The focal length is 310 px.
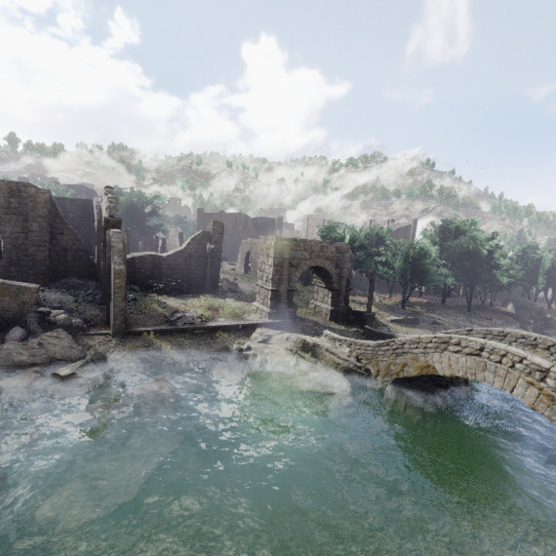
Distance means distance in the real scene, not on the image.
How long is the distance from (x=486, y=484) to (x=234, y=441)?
9.61 metres

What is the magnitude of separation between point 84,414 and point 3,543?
446 centimetres

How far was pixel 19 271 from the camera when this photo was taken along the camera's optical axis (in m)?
23.3

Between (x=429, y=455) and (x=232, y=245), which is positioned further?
(x=232, y=245)

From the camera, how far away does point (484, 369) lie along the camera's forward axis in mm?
12351

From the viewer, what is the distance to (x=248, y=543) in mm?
8497

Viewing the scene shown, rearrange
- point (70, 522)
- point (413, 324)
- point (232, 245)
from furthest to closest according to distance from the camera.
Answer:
point (232, 245) > point (413, 324) > point (70, 522)

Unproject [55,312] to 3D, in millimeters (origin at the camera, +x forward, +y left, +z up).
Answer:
(16780, 11960, -1873)

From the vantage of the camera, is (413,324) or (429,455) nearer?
(429,455)

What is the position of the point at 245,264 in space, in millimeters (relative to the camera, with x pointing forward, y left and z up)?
(51151, 5351, 2113)

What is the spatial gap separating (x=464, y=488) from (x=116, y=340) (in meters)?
16.8

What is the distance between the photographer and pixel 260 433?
1324cm

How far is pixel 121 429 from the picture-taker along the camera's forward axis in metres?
11.8

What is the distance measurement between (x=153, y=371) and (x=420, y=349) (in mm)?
13055

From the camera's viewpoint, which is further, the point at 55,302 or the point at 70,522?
the point at 55,302

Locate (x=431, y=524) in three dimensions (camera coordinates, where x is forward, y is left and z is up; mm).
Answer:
(9596, -4745, -7615)

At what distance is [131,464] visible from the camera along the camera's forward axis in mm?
10373

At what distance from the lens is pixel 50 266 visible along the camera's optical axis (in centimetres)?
2432

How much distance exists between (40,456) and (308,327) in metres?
16.7

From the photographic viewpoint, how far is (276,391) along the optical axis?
15954 mm

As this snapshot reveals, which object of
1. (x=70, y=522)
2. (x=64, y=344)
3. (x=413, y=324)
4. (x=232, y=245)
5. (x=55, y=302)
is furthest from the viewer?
(x=232, y=245)

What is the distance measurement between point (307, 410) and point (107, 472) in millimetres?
8560

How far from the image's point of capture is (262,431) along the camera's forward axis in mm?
13374
